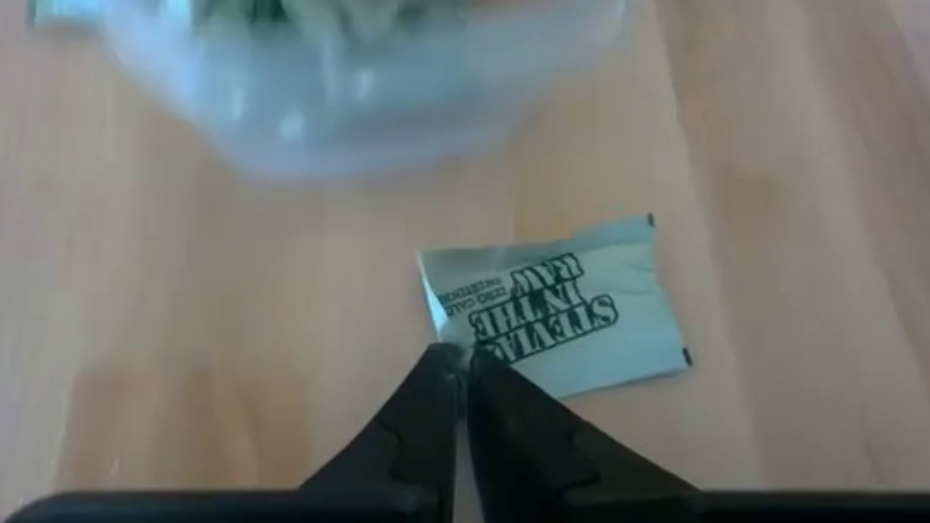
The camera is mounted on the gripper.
> How wide does the packet at (x=561, y=305) measure? No need to be exact.
Best guess: 29 mm.
> Estimate the actual length of the packet at (x=561, y=305). No need to be exact.
Around 46 mm, longest side.
> what depth is the packet at (x=561, y=305) at
No need to be exact.
108 mm from the camera.
